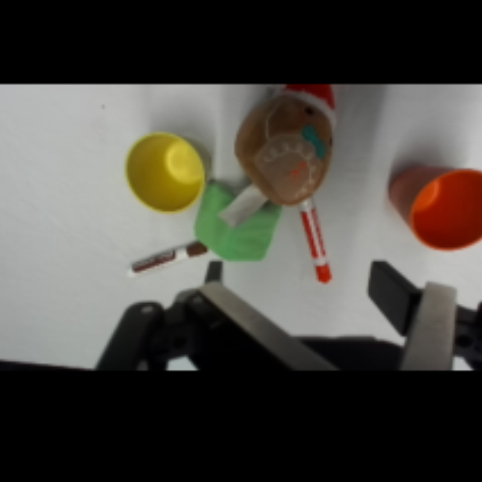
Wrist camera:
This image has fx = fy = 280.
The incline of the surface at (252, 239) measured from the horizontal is 43 deg.
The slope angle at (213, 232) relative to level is 35 deg.
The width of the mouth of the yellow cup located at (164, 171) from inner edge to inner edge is 0.072 m.
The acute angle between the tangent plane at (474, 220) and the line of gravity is 20 deg.
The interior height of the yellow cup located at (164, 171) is 0.074 m.
